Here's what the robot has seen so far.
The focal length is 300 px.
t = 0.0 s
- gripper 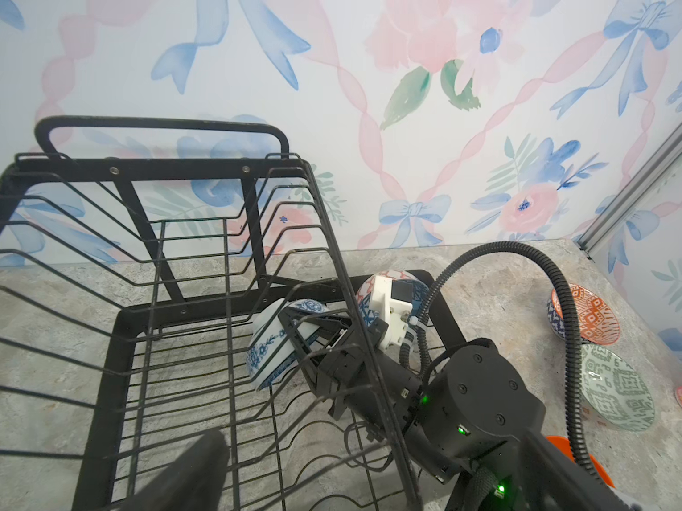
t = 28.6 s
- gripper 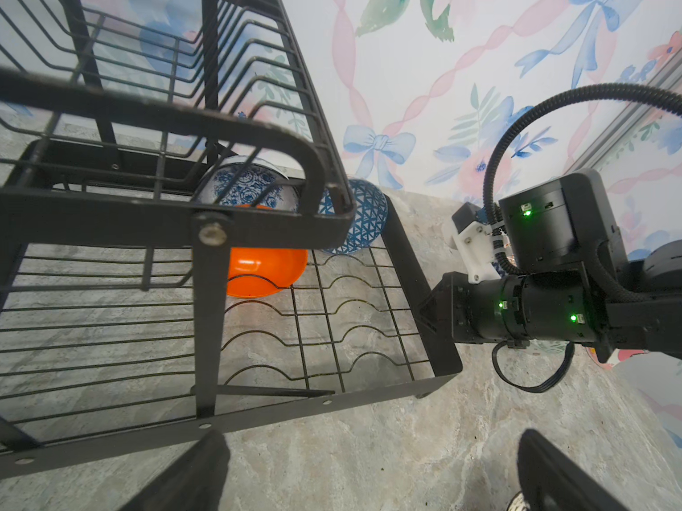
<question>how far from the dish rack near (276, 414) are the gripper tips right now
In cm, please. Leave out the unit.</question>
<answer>21.2</answer>
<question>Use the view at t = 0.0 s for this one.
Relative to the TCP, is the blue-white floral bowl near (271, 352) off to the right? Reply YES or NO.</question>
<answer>NO</answer>
